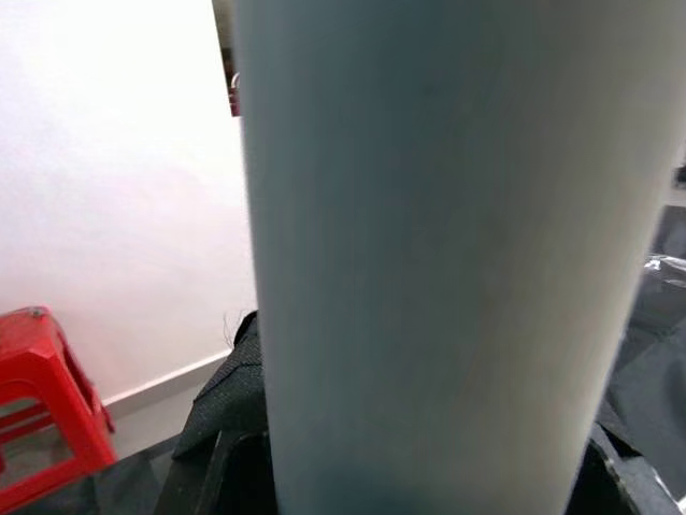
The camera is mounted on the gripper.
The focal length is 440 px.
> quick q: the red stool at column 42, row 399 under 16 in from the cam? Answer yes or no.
No
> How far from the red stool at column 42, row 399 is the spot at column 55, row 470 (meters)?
0.183 m
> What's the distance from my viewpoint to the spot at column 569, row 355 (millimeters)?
52 mm
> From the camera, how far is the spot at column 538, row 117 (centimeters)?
4.4 cm
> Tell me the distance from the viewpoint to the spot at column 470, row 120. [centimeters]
4.4 cm
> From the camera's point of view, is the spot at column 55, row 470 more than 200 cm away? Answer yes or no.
No
